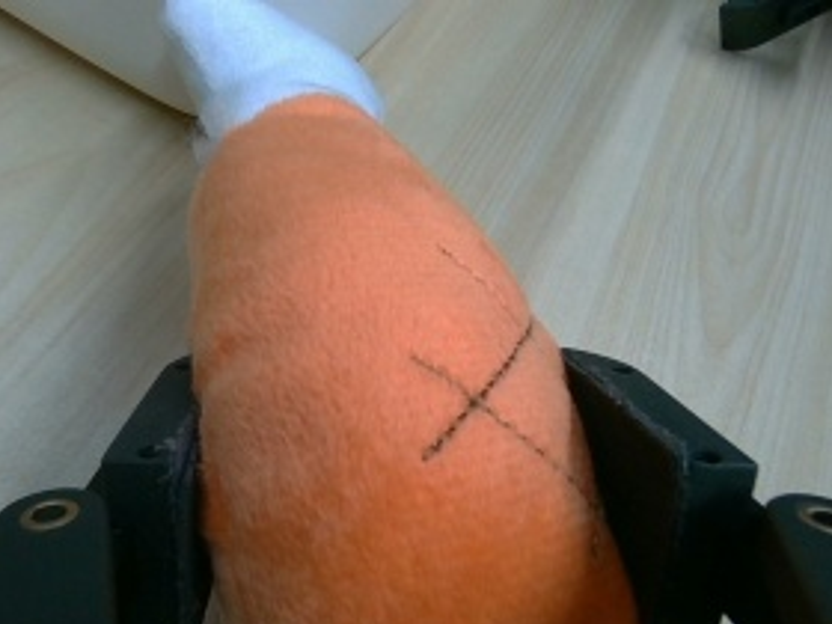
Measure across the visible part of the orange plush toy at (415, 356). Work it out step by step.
Physical size ≈ 4.6 cm
Opposite edges: (204, 415), (537, 323)
Size in the image = √((537 - 204)² + (415 - 323)²) = 345 px
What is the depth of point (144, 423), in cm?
7.8
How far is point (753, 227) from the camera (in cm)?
21.4
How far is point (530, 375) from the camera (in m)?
0.081
